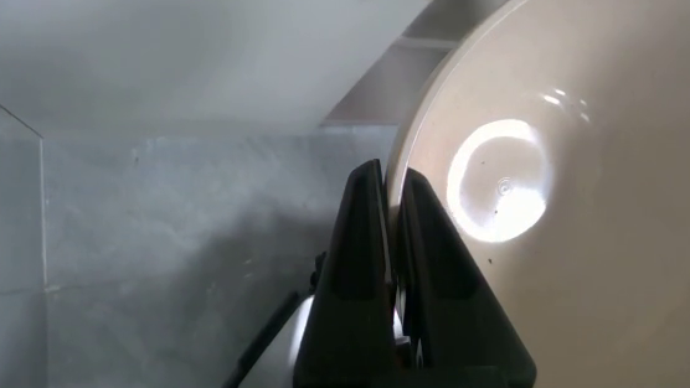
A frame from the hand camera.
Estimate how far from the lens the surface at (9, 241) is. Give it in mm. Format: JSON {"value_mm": 535}
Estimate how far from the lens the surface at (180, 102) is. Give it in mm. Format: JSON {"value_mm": 513}
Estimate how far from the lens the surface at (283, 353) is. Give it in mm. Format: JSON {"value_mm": 533}
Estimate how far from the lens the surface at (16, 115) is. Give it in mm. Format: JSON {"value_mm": 485}
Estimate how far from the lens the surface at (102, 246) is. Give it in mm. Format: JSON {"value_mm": 676}
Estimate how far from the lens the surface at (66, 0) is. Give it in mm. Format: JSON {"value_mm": 299}
